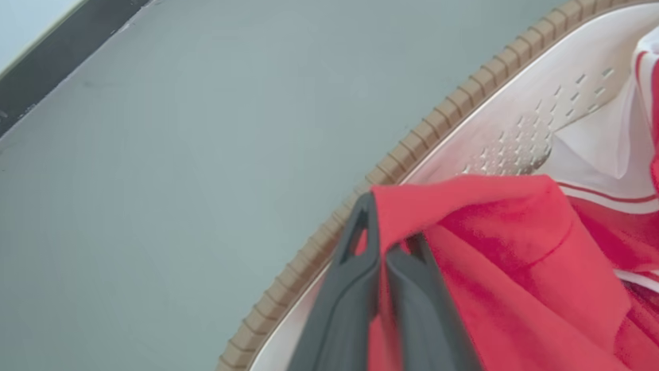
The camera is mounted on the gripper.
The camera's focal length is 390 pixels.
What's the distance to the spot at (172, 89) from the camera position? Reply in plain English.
In this image, the depth of the spot at (172, 89) is roughly 43.0 cm.

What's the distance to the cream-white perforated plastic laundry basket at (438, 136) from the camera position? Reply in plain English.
In this image, the depth of the cream-white perforated plastic laundry basket at (438, 136) is roughly 14.8 cm.

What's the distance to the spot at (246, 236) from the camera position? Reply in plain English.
In this image, the depth of the spot at (246, 236) is roughly 34.8 cm.

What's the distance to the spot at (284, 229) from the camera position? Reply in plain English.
In this image, the depth of the spot at (284, 229) is roughly 33.7 cm.

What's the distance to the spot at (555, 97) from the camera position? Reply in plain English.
In this image, the depth of the spot at (555, 97) is roughly 18.0 cm.

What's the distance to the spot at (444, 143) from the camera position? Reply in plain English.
In this image, the depth of the spot at (444, 143) is roughly 15.3 cm.

